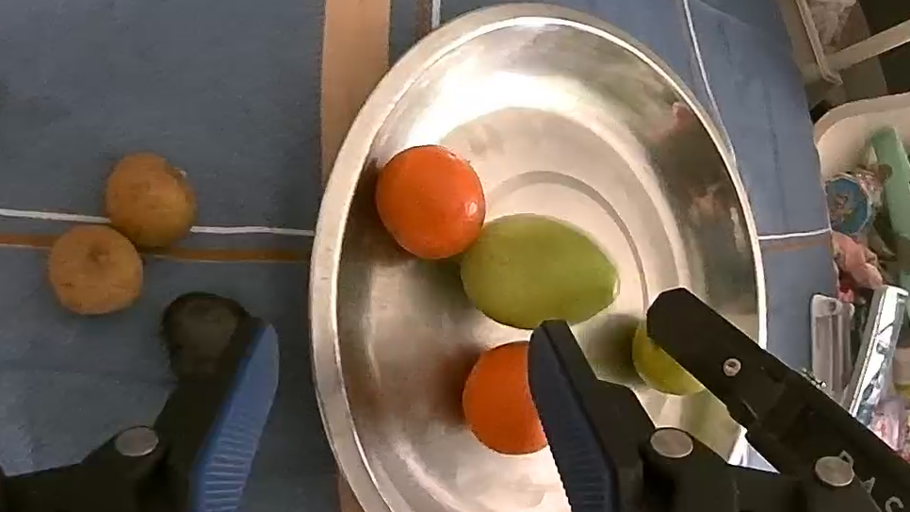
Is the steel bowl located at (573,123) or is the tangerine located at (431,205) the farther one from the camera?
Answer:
The steel bowl
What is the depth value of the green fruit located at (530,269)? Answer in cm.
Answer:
About 18.4 centimeters
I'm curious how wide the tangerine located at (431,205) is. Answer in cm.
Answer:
About 3.5 centimeters
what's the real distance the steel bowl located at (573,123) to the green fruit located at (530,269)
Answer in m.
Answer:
About 0.093 meters
